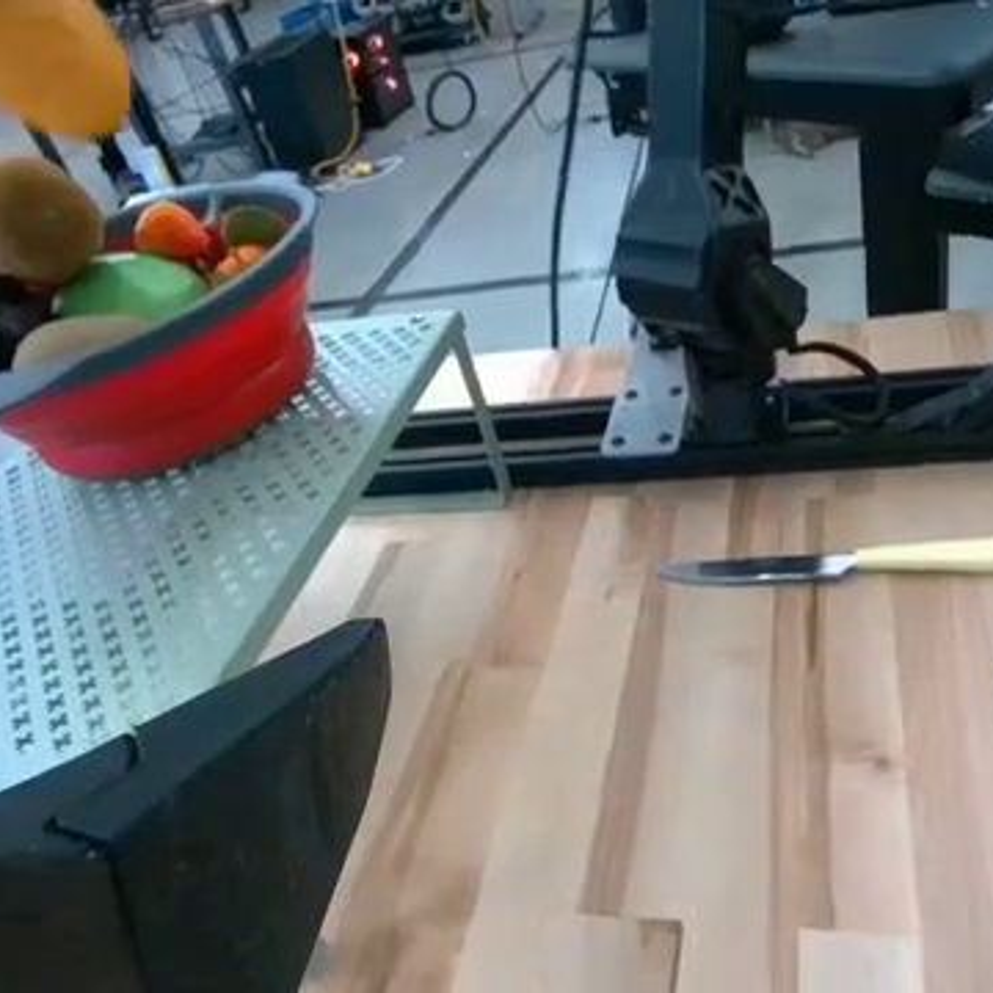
Input: How do I get my jaws over to the brown fuzzy kiwi at column 23, row 216? Need all three directions. Report lengths in centimetres.
Output: left by 26.9 centimetres; up by 4.2 centimetres; forward by 30.1 centimetres
